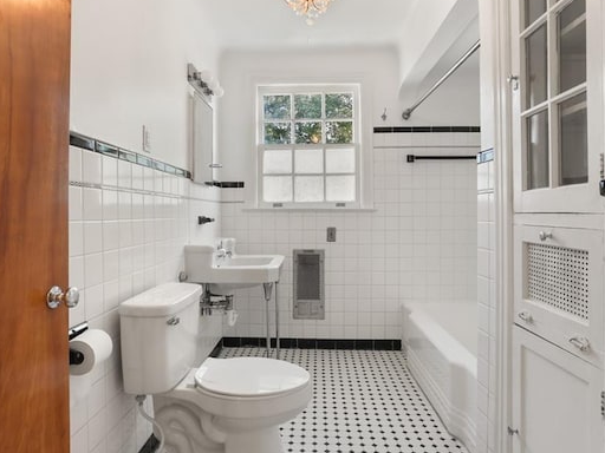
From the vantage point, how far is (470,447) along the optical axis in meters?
1.70

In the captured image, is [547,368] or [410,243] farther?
[410,243]

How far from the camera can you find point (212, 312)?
261 centimetres

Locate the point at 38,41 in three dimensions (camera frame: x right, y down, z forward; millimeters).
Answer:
(-577, -404, 829)

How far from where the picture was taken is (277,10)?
8.28 feet

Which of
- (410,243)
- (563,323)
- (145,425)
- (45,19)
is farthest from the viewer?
(410,243)

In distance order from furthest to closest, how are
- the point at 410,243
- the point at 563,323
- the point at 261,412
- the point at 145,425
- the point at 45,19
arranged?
the point at 410,243, the point at 145,425, the point at 261,412, the point at 563,323, the point at 45,19

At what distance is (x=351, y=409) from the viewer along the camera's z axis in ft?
6.83

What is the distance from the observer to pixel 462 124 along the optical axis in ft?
10.1

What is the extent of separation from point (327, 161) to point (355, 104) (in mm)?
534

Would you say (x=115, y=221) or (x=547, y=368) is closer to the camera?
(x=547, y=368)

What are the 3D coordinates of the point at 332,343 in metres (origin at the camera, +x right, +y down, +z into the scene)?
(0.25, 0.98, 3.09)

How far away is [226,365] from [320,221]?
1697 mm

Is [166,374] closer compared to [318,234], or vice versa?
[166,374]

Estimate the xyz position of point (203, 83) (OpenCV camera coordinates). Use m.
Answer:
(-0.65, -0.95, 2.50)

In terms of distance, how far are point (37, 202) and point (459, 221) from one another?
9.58 ft

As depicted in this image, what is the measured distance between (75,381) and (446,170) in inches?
113

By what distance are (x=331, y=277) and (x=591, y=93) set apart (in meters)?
2.33

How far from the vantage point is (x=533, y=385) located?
47.6 inches

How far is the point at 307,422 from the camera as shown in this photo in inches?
77.3

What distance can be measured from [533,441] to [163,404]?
4.48 feet

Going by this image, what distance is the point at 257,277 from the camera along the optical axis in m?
2.31

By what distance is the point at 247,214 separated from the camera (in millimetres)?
3132
